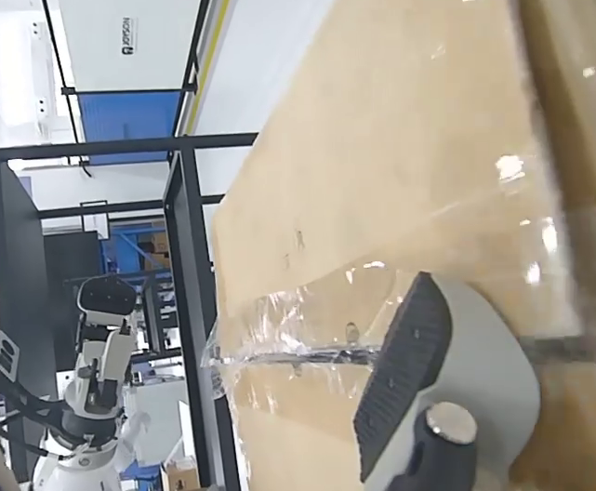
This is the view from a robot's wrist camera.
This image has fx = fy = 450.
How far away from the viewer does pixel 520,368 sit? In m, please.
0.08 m
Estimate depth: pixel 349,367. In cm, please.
16 cm
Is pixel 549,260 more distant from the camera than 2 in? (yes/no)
yes
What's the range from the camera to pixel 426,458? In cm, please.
7 cm
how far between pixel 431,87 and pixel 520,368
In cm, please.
7 cm
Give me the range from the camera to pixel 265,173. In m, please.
0.24 m
